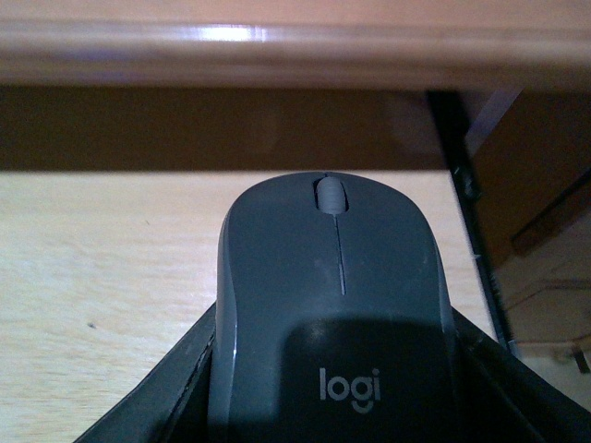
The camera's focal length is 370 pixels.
Q: quick check: the mouse at (x=334, y=305) or the spot at (x=178, y=240) closer to cam?
A: the mouse at (x=334, y=305)
Q: Hey, which is nearer the camera, the spot at (x=323, y=184) or the pale pull-out shelf at (x=101, y=267)?
A: the spot at (x=323, y=184)
Q: What is the depth value of the spot at (x=266, y=325)? Round it.
A: about 3 inches
Q: What's the distance from my viewpoint to the black slide rail at (x=472, y=212)? Round it.
A: about 7 inches
Q: How far is the spot at (x=109, y=257) beyond the spot at (x=376, y=314) as seen from the camera? Round it.
A: about 3 inches
Q: Estimate depth: the spot at (x=241, y=217). Round it.
A: about 4 inches
Q: What is the depth value of the spot at (x=322, y=51)? Round it.
A: about 5 inches
